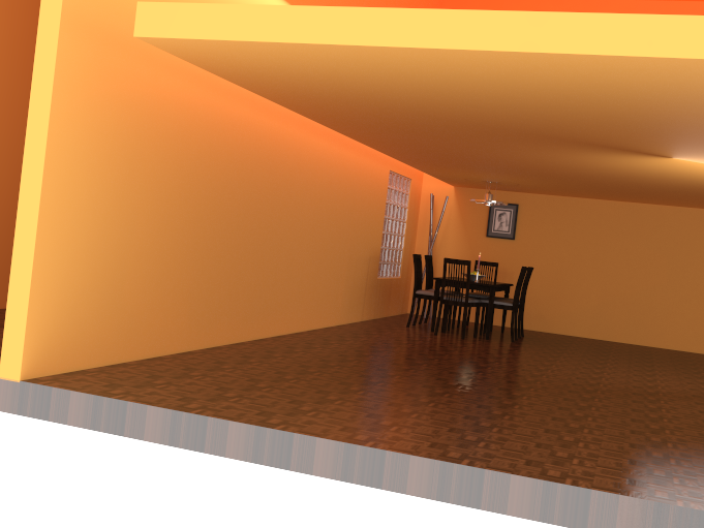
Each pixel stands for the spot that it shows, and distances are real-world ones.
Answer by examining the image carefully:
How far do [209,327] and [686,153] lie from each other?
350 cm

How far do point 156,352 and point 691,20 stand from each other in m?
3.67

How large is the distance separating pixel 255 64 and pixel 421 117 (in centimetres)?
158

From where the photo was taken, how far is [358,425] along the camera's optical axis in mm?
4375

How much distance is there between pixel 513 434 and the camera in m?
4.61

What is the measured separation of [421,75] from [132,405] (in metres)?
2.11

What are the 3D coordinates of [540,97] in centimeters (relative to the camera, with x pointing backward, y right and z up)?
(-477, 97, 86)

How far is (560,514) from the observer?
12.1 feet

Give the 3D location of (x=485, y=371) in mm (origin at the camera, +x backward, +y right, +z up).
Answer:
(-6972, 1003, -809)

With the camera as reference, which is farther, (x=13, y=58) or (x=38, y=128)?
(x=13, y=58)

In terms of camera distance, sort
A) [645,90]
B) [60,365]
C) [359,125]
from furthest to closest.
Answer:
[359,125] > [60,365] > [645,90]

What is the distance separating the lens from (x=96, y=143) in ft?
15.9

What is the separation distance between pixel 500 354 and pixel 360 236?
2159 millimetres

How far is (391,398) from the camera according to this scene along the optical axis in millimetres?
5249

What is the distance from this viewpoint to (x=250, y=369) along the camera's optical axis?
5705 millimetres

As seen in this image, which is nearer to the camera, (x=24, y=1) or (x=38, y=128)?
(x=38, y=128)

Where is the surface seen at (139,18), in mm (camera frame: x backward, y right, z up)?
(-4290, -1011, 1167)

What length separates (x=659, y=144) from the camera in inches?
236

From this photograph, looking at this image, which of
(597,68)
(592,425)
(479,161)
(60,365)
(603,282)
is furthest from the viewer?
(603,282)

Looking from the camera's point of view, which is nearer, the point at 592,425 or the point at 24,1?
the point at 592,425

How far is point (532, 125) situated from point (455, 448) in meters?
2.47

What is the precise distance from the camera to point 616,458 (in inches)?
170

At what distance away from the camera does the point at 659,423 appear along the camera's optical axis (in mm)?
5502
